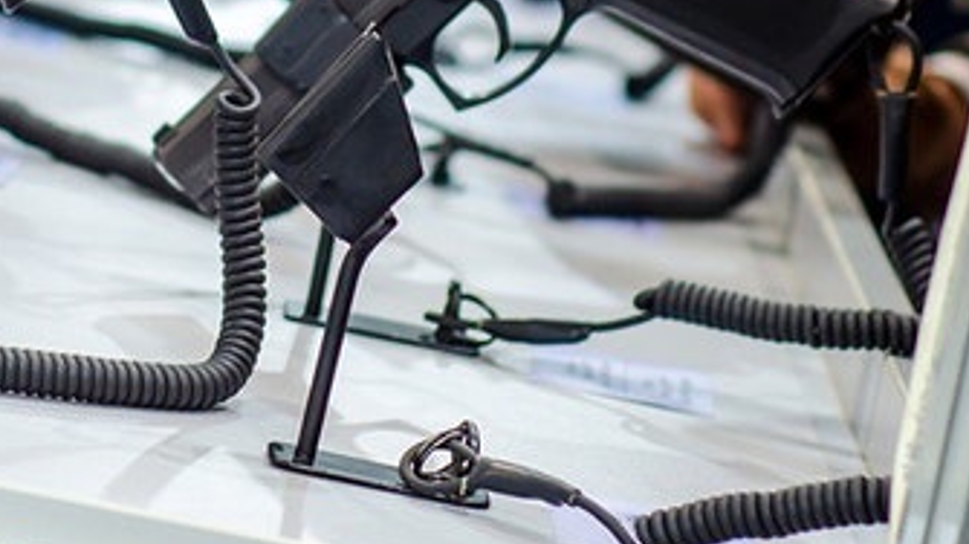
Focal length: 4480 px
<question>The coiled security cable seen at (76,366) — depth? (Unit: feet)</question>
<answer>about 4.1 feet</answer>
